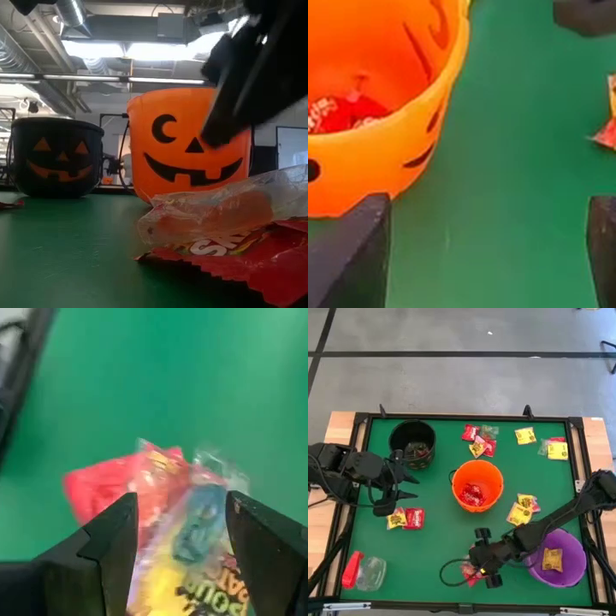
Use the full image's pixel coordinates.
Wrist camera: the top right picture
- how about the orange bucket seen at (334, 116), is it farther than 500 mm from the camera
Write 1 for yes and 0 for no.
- 0
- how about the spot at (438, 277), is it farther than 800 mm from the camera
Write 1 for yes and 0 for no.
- 0
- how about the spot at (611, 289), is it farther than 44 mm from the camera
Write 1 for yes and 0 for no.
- 1
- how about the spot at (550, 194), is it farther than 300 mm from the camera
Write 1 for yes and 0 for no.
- 1
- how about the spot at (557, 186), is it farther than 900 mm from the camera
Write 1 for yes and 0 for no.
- 0
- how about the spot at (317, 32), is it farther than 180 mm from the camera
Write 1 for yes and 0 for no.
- 1
